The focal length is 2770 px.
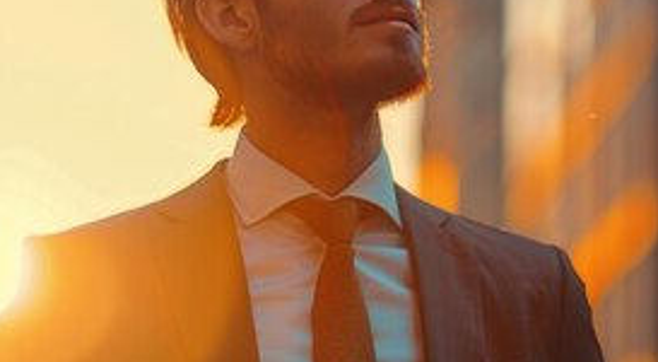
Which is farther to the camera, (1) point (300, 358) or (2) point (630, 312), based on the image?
(2) point (630, 312)

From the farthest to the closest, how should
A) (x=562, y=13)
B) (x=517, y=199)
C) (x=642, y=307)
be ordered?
(x=517, y=199) > (x=562, y=13) > (x=642, y=307)

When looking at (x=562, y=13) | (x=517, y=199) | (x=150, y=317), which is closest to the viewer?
(x=150, y=317)

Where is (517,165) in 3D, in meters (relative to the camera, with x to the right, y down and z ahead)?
(4.35, -0.36, 64.03)

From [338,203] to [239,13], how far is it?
29 centimetres

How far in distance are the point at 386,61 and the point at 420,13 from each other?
0.36 ft

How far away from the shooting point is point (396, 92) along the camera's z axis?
3.22 m

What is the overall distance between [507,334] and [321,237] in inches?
10.0

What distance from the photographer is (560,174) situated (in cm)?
5562

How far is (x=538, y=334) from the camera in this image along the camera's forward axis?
3.21 metres

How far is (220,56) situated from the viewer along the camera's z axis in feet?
11.3

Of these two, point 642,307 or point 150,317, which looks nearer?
point 150,317

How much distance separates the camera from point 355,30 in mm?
3226

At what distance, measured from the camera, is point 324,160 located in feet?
10.8

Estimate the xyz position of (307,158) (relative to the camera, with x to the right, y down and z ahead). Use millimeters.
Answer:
(-26, -27, 3310)

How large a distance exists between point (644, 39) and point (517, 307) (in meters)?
41.0

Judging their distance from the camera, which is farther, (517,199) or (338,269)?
(517,199)

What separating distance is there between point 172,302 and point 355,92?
1.07 ft

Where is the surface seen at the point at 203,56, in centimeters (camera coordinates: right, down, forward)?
(-16, -16, 349)

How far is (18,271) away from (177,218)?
0.20 metres

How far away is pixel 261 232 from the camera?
3.32m

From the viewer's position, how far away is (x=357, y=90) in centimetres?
322

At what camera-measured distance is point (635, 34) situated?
45.0 m
